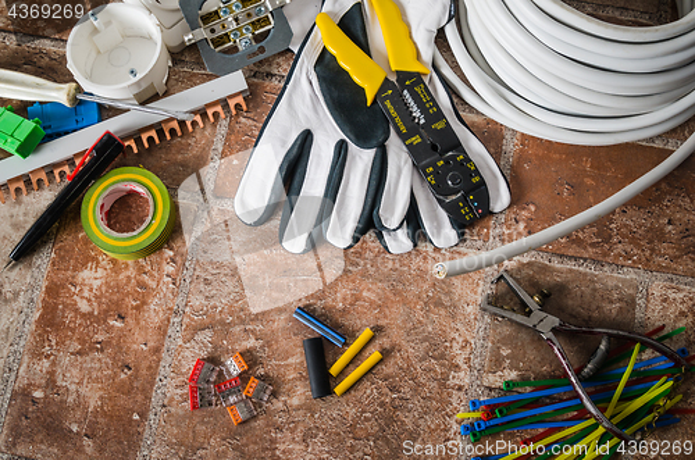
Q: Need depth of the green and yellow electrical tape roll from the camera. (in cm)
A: 41.2
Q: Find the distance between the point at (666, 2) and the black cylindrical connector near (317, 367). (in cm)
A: 37.5
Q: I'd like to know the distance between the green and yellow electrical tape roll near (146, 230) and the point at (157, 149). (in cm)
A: 6.8
